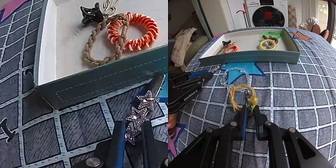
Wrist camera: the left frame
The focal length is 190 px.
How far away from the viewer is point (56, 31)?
0.243 metres

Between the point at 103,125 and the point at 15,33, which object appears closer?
the point at 103,125

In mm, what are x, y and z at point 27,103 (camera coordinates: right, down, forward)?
(-60, 20, 186)

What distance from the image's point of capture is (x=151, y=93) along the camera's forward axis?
137mm

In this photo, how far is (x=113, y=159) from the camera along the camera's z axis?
79 mm

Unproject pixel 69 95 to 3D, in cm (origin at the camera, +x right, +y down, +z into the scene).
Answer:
(-1.2, 1.0, 15.0)

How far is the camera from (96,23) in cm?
22.1

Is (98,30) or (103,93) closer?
(103,93)

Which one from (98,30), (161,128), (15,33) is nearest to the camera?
(161,128)

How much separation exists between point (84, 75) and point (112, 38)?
65 mm

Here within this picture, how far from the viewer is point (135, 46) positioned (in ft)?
0.546

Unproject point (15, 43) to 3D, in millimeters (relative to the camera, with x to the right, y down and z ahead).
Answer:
(-111, -60, 275)

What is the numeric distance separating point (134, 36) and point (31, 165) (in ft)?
0.524

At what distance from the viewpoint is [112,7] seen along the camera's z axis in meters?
0.230

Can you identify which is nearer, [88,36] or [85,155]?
[85,155]

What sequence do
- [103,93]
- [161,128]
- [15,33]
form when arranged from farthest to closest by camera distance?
[15,33] → [103,93] → [161,128]

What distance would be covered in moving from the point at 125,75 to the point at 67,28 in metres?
0.130

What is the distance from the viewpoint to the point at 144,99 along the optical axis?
137mm

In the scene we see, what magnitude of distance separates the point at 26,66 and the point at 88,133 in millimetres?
125

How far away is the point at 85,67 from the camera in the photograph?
7.16 inches

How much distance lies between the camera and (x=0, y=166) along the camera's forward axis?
0.507 ft

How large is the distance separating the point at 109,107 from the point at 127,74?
31 millimetres

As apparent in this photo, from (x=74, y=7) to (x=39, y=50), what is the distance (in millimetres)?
129
